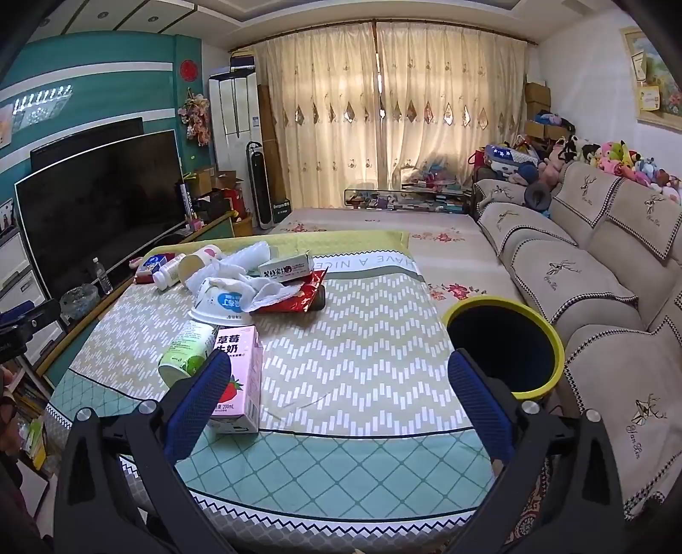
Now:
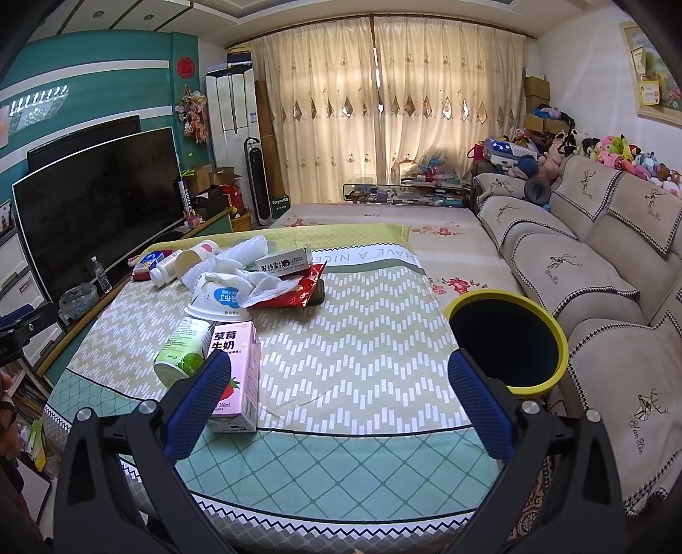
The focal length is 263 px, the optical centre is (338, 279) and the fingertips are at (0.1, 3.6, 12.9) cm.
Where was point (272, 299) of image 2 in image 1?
[274, 304]
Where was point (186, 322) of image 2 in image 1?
[189, 326]
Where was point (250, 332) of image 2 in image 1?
[253, 336]
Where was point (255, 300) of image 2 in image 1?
[257, 305]
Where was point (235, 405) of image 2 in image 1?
[238, 406]
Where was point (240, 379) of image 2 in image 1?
[243, 381]
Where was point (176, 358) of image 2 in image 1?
[181, 360]
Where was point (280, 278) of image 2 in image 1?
[282, 283]
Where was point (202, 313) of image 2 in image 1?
[206, 317]
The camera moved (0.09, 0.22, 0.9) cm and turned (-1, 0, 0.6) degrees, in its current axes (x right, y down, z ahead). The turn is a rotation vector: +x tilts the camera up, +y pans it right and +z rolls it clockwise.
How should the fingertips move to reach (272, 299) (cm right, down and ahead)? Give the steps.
Match in image 1: (274, 304)
Lens distortion: small
With the camera's turn undone = (274, 304) rotated by (1, 0, -0.6) degrees = (274, 300)
Disparity in x = 274 - 272 = 2 px, too small to triangulate
Estimated depth: about 33.1 cm
Right of the camera: about -8.6 cm
Down from the camera: about 2.6 cm
From the fingertips = (right, down, depth) - fingertips = (-8.6, 2.6, 33.1) - (0.1, 3.6, 12.9) = (-8.7, -1.0, 20.2) cm
Between the fingers? no
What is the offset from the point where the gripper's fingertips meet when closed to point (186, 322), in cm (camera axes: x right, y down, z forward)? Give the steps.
Match in image 1: (189, 326)
Lens distortion: too large to triangulate
Estimated depth: about 27.0 cm
Right of the camera: about -18.1 cm
Down from the camera: about 5.2 cm
From the fingertips = (right, down, depth) - fingertips = (-18.1, 5.2, 27.0) - (0.1, 3.6, 12.9) = (-18.2, 1.6, 14.1) cm
Between the fingers? no
